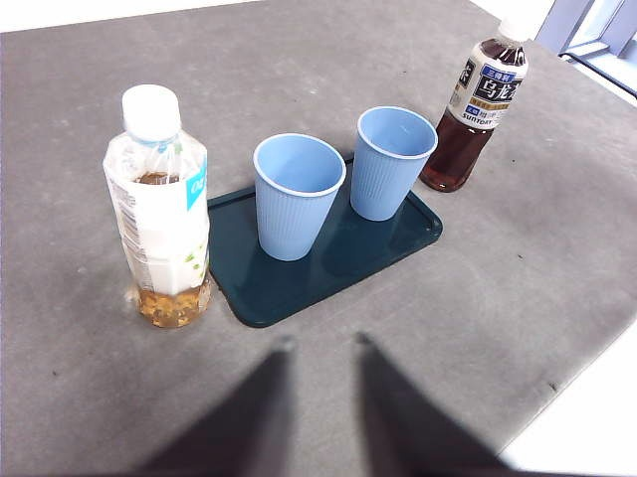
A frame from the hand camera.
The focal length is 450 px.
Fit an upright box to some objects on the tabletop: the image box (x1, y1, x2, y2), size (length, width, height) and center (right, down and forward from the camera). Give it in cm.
clear plastic bottle: [104, 84, 211, 327]; [5.1, 4.4, 21.5]; [-10.8, 0.4, 32.7] cm

